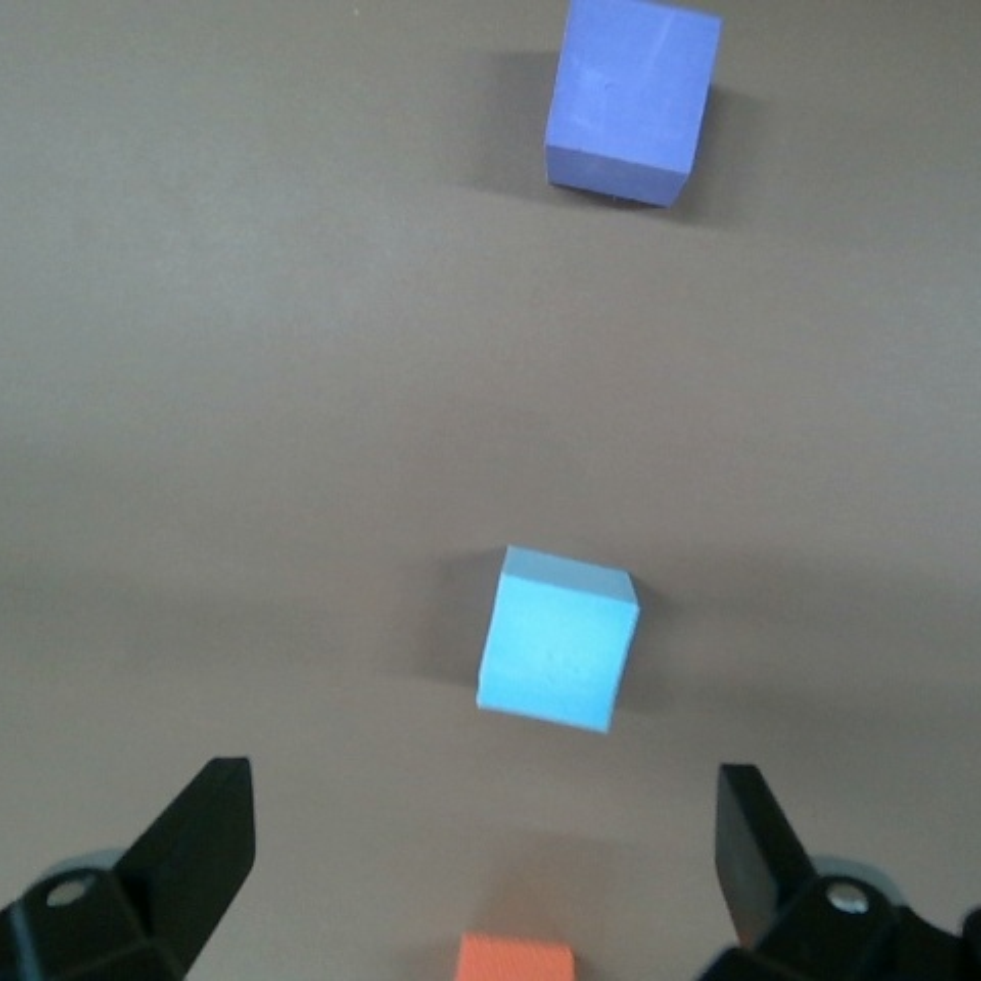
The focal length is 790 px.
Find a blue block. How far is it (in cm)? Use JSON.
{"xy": [561, 638], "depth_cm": 34.0}
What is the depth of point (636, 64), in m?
0.312
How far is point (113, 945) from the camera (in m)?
0.096
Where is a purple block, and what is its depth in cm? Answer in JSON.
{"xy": [634, 97], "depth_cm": 31.4}
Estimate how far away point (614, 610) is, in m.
0.338
